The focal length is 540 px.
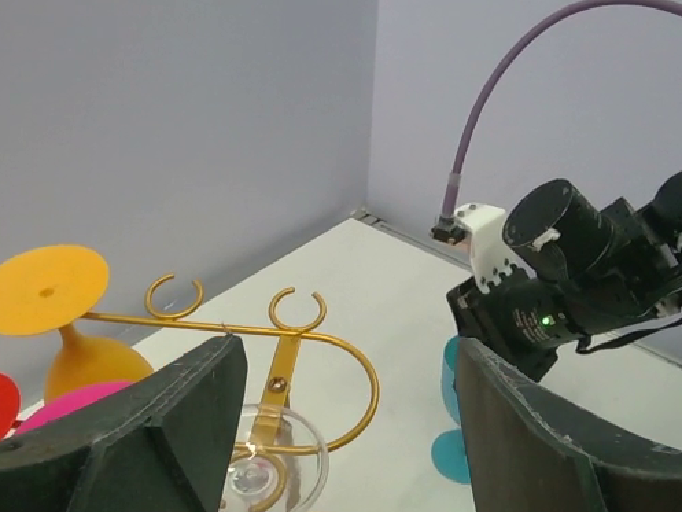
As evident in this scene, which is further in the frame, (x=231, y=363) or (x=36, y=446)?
(x=231, y=363)

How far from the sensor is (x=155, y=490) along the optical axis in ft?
0.284

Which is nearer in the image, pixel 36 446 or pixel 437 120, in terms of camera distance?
pixel 36 446

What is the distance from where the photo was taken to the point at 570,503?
0.196 feet

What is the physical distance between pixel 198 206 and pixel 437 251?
1.468ft

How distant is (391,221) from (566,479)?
41.49 inches

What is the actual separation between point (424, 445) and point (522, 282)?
12.17 inches

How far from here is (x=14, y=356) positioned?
26.90 inches

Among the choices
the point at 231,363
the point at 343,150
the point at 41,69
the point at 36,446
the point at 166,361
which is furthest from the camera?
the point at 343,150

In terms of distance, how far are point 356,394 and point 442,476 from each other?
157 mm

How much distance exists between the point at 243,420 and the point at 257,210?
664 mm

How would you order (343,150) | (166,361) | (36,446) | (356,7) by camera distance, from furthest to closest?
(343,150) > (356,7) > (166,361) > (36,446)

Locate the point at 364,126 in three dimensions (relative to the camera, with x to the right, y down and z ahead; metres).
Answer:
(0.045, -0.243, 1.028)

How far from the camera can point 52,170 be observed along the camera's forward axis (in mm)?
624

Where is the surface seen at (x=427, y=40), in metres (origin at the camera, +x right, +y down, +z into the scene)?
(0.142, -0.352, 0.890)

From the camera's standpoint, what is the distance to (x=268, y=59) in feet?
2.603

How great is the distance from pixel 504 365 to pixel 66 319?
0.900 feet

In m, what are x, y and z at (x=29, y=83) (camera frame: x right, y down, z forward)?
(-0.318, -0.176, 0.570)

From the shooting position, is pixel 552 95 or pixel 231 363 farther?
pixel 552 95

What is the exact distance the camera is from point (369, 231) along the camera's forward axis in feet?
3.384

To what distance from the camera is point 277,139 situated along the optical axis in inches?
34.33

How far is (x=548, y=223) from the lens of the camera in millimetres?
328

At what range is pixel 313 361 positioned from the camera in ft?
2.453
